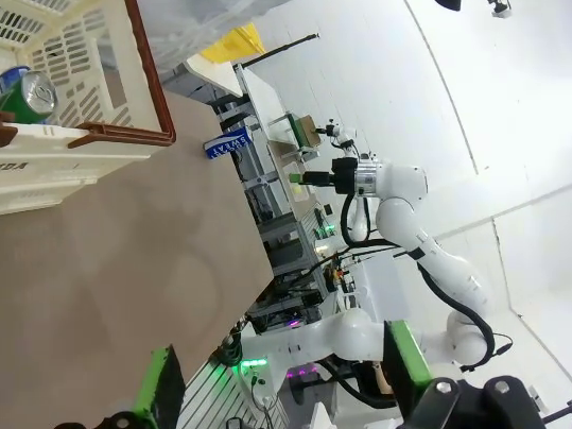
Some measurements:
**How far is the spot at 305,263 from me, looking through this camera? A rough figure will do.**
2.70 m

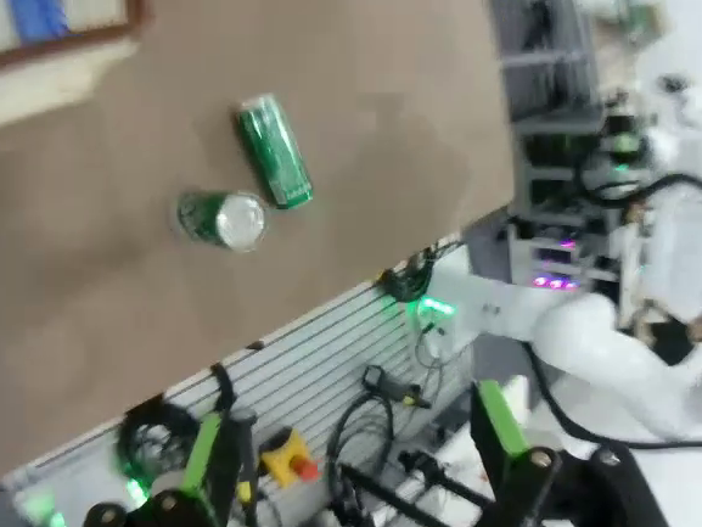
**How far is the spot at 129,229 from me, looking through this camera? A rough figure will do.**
0.43 m

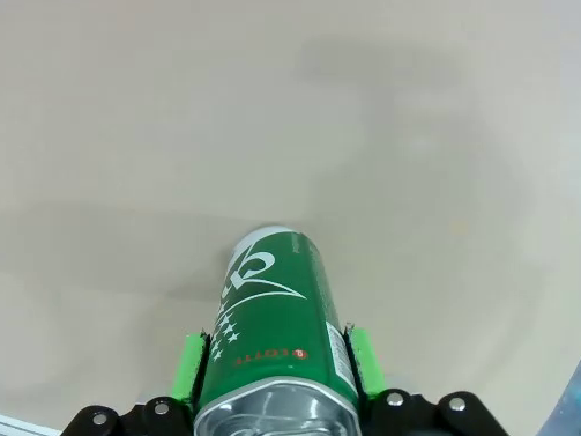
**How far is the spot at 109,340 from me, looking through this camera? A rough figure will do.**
0.24 m

